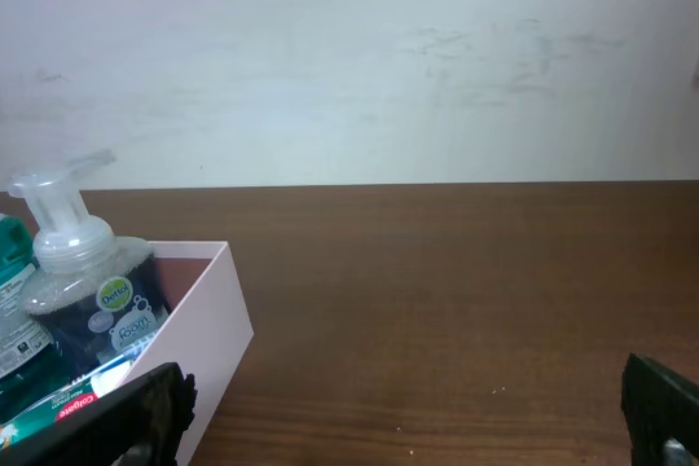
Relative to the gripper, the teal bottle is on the left.
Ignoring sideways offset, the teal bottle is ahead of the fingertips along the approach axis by 14.7 centimetres.
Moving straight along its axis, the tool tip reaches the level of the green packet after 13.2 centimetres.
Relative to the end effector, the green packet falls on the left.
